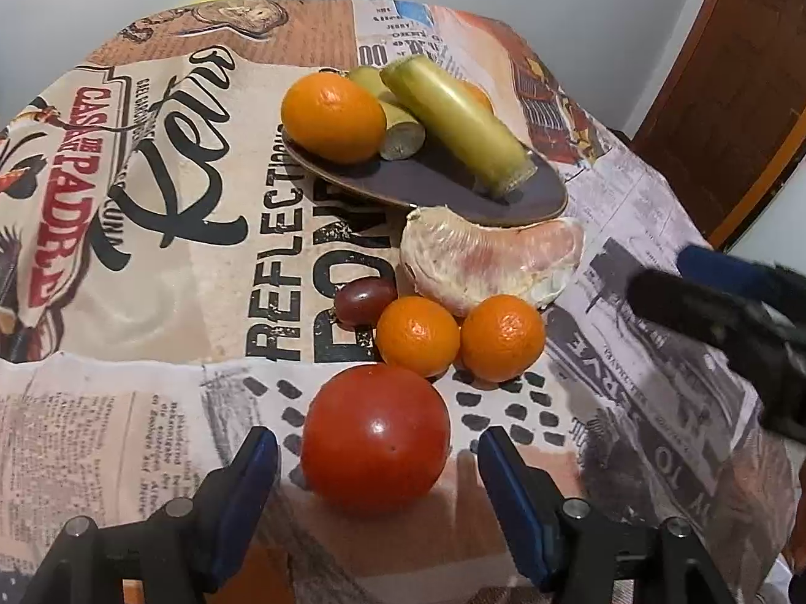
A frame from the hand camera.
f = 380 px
What does the red tomato measure across?
A: 2.1cm
B: 4.4cm
Answer: B
I'm wondering how far the dark plate at (431, 177) is from the dark fruit at (360, 302).
A: 12.2cm
B: 50.2cm
C: 24.8cm
D: 6.0cm
Answer: A
Which is closer to the camera if you compare the dark plate and the dark fruit at (360, 302)?
A: the dark fruit
B: the dark plate
Answer: A
The red tomato vs the printed newspaper-style cloth, which is nearer the lens?
A: the red tomato
B: the printed newspaper-style cloth
Answer: A
